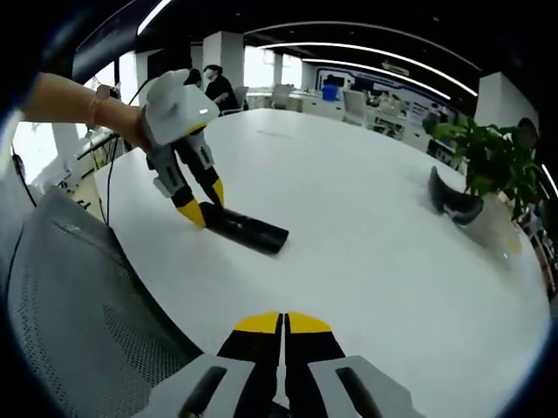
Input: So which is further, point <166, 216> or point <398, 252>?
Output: point <166, 216>
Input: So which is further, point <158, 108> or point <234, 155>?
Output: point <234, 155>
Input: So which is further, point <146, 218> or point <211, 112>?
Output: point <146, 218>
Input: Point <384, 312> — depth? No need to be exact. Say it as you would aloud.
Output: one hundred sixty-five millimetres
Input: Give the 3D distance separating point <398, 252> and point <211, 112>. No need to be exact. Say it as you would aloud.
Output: two hundred ninety-nine millimetres
